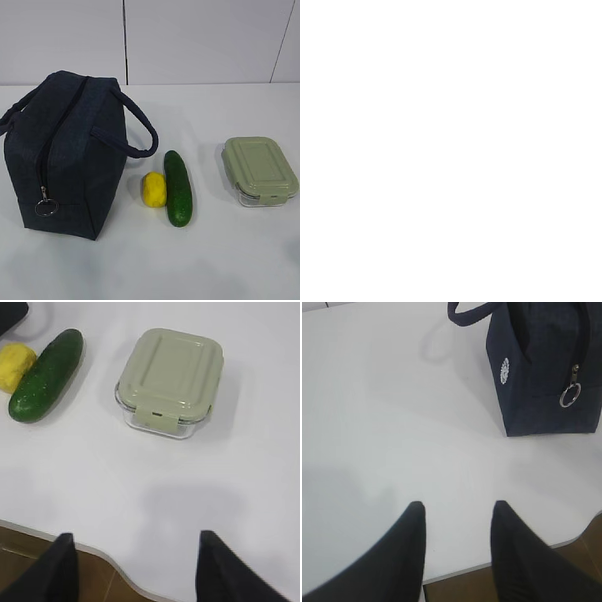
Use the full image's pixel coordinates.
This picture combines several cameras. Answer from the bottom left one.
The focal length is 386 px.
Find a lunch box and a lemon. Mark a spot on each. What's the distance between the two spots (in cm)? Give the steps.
Lunch box: at (171, 380), depth ≈ 43.5 cm
Lemon: at (13, 367), depth ≈ 45.6 cm
Gap in the image plane ≈ 18.4 cm
Depth gap = 45.6 - 43.5 = 2.1 cm
Total distance = √(gap in the image plane² + depth gap²) = √(18.4² + 2.1²) = 18.5 cm
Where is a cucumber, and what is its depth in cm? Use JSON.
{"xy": [46, 375], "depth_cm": 45.3}
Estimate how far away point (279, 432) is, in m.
0.487
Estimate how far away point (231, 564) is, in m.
0.096
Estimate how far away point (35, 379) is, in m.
0.447
